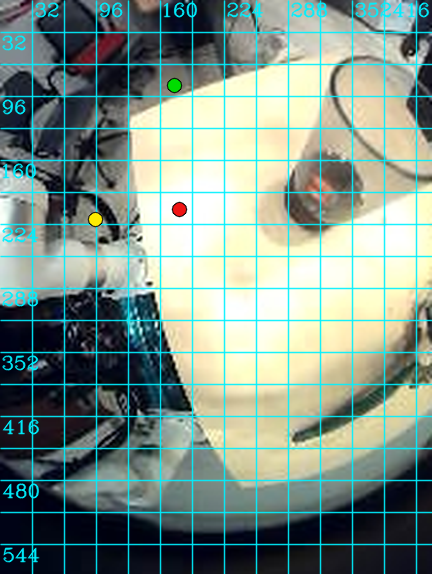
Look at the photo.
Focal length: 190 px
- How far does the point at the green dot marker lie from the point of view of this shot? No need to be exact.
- Around 863 mm.
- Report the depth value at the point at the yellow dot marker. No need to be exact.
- Around 1192 mm.
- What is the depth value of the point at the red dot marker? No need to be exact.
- Around 349 mm.
